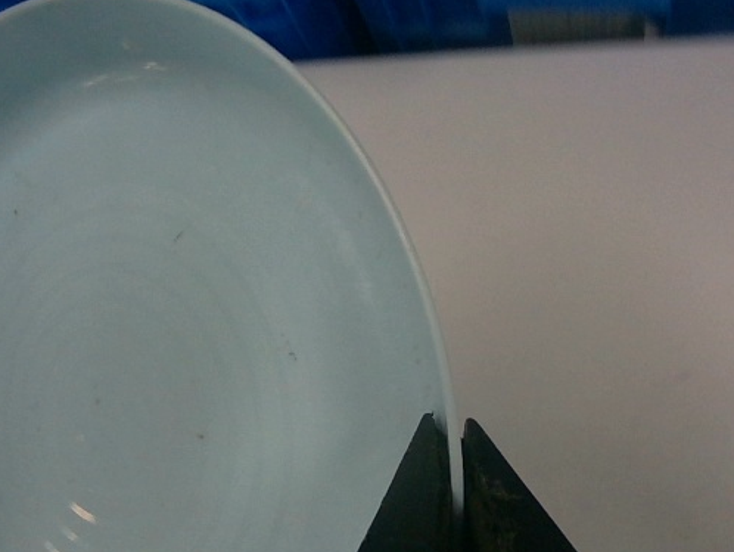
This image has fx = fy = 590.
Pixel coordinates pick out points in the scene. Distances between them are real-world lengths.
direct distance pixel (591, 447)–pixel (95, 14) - 9 inches
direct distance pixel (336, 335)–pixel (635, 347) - 7 inches
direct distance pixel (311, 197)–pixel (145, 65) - 2 inches
